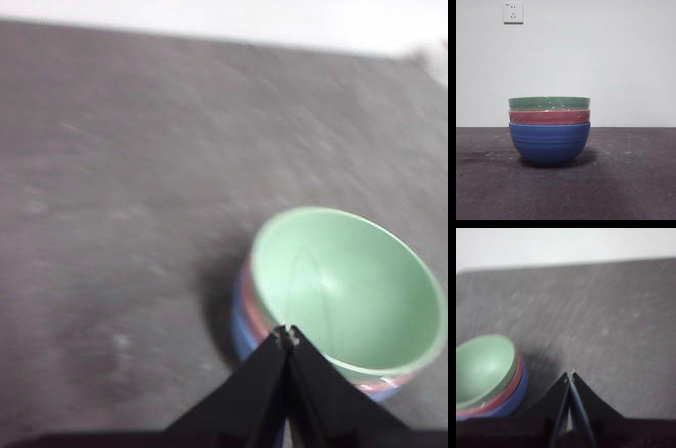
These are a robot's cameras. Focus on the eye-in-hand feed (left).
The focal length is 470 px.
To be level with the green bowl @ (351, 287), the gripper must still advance 27.0 cm.
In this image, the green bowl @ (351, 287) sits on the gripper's right.
